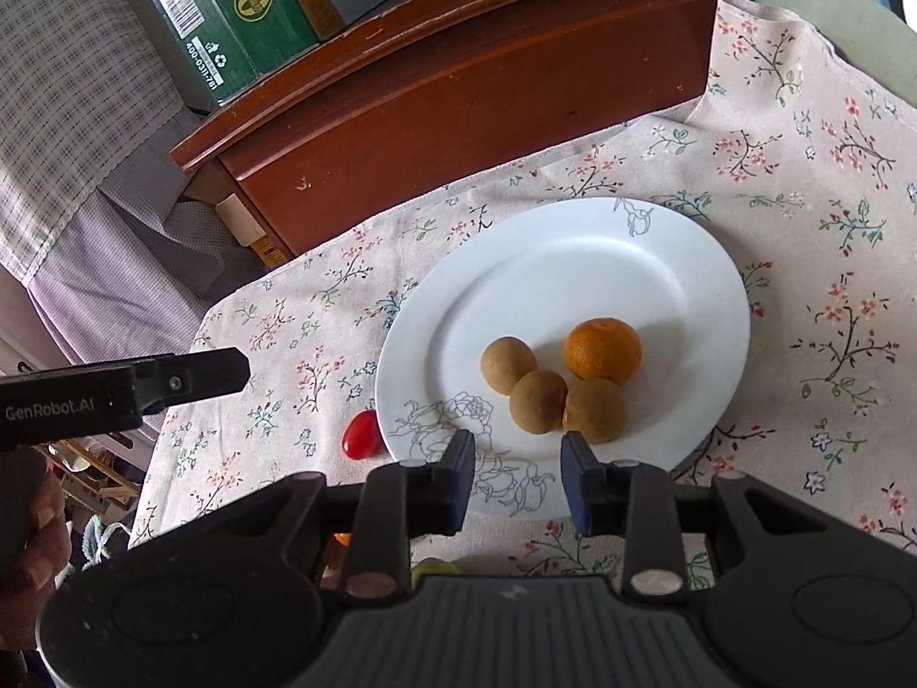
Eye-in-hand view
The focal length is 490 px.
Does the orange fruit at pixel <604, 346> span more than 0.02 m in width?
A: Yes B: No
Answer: A
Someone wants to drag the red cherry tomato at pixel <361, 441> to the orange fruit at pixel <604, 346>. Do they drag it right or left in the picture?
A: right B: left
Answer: A
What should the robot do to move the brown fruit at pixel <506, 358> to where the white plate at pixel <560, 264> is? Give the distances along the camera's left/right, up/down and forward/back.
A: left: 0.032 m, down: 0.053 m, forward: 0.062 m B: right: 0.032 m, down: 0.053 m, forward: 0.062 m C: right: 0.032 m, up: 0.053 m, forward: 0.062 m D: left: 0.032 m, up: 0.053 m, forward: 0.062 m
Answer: C
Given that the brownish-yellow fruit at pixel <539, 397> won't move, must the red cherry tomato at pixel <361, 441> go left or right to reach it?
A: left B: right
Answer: B
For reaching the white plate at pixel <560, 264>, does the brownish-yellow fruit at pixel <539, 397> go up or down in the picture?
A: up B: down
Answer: A
